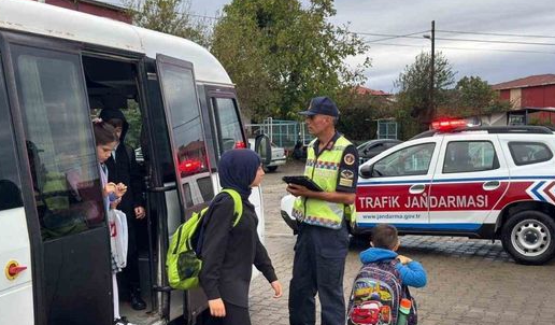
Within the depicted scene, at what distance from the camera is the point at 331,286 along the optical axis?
182 inches

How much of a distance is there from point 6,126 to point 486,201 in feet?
21.9

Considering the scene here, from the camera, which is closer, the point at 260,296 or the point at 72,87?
the point at 72,87

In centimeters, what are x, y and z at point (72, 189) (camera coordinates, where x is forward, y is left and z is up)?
(369, 125, -17)

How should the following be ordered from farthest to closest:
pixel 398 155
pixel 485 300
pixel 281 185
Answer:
1. pixel 281 185
2. pixel 398 155
3. pixel 485 300

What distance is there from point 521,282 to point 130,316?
196 inches

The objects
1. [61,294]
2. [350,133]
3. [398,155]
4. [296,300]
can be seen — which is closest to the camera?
[61,294]

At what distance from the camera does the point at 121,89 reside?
553 centimetres

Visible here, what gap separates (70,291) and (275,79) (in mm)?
26551

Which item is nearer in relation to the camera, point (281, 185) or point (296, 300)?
point (296, 300)

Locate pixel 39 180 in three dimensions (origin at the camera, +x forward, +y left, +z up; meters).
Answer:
(3.43, 1.34, -0.10)

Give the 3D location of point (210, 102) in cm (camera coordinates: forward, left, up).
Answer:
(570, 63, 56)

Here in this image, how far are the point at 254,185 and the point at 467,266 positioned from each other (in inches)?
223

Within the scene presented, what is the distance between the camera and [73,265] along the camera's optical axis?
11.8 feet

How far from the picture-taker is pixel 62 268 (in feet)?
11.5

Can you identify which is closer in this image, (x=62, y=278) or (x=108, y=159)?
(x=62, y=278)

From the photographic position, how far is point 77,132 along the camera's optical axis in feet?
12.5

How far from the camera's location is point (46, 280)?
3380 mm

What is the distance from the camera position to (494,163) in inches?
330

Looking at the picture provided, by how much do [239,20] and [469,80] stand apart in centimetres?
2093

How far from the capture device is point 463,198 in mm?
8391

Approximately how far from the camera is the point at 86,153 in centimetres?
385

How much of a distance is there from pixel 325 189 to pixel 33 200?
7.13 ft
